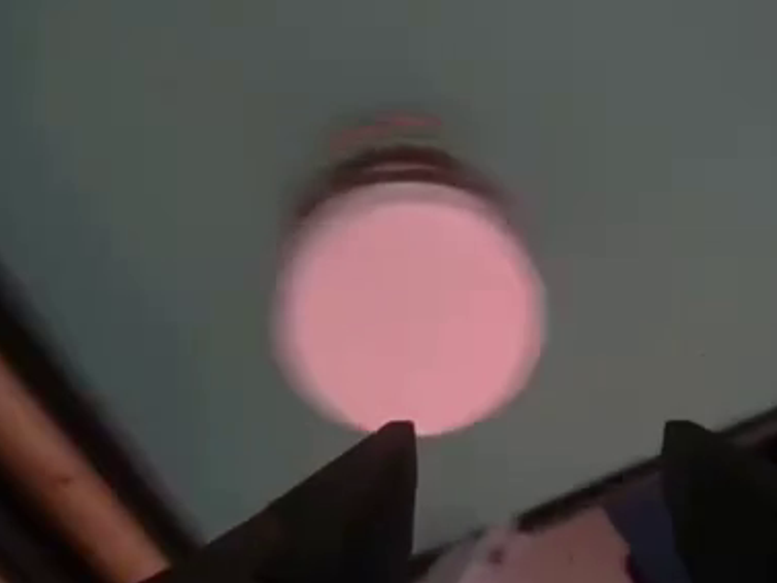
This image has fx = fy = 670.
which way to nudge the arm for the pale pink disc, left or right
left

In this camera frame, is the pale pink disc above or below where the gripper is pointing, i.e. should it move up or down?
up

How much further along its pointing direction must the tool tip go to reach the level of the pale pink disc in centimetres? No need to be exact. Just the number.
2

